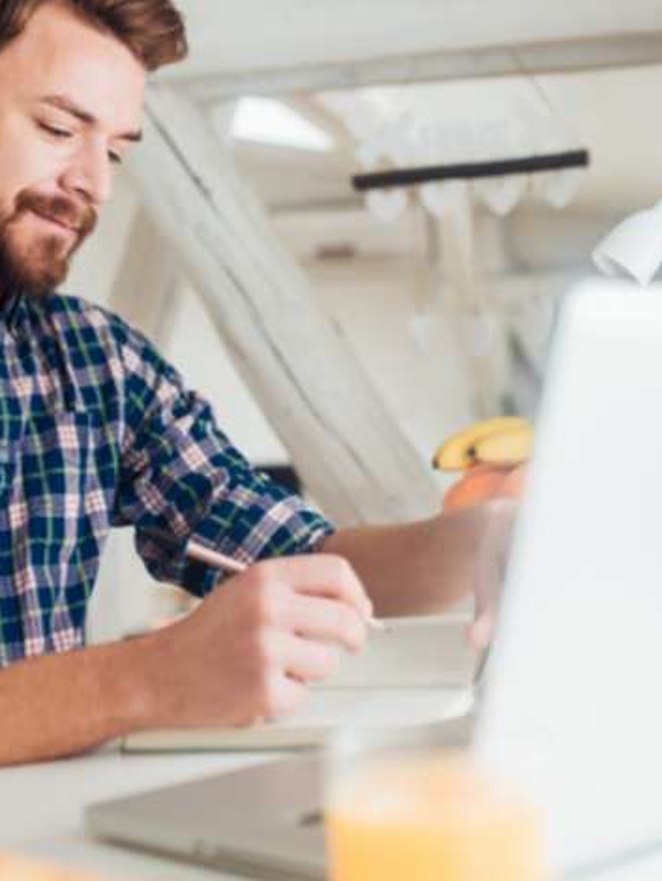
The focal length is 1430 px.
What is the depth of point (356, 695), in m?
1.191
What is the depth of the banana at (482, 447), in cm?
227.3
